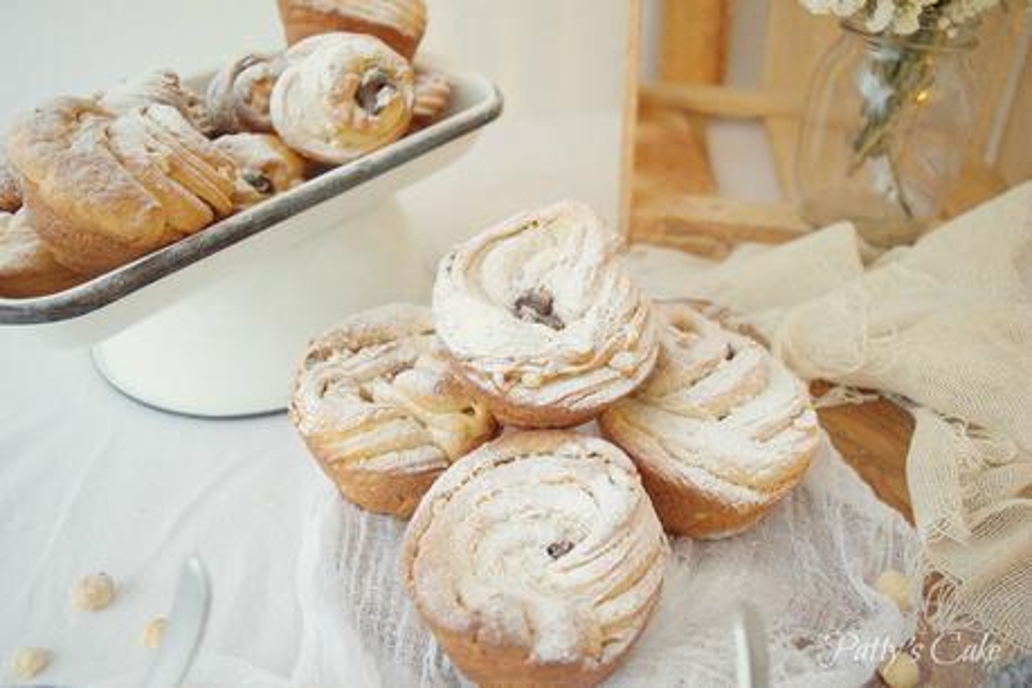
depth order the swirled pastry top at x=538, y=547 vs the clear glass vase - farther	The clear glass vase
the point at x=471, y=342 vs the point at x=295, y=300 closest	The point at x=471, y=342
sensor-to-point at x=684, y=288 distance	696 mm
distance camera to the point at x=255, y=156	576 mm
the clear glass vase at x=884, y=131 → the point at x=255, y=156 length	326 mm
range the swirled pastry top at x=538, y=547 to the point at x=471, y=342	76 mm
